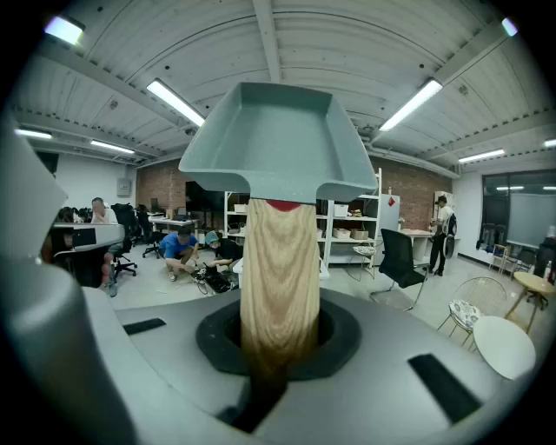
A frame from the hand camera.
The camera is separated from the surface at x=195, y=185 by 2.81 m.
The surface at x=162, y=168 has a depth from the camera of 3.37 m.
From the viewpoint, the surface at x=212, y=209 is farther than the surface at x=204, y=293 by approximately 1.35 m.
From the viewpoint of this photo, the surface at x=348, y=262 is 2.38 m away.
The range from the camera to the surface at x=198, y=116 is 1.54 m.
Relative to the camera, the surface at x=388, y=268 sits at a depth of 1.37 m.
